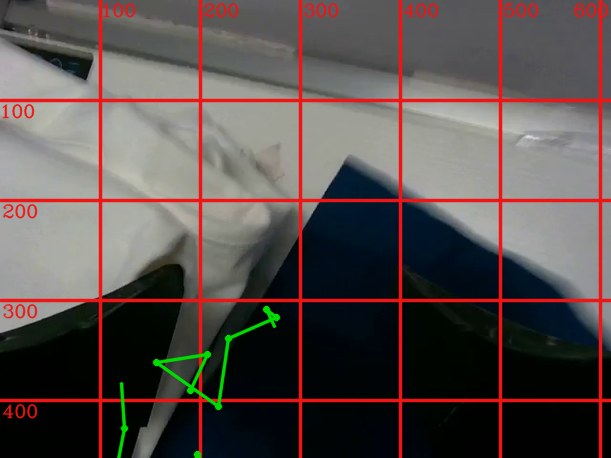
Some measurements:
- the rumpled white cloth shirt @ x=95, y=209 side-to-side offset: left 8.3 centimeters
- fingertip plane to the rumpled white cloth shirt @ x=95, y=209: 2.9 centimeters
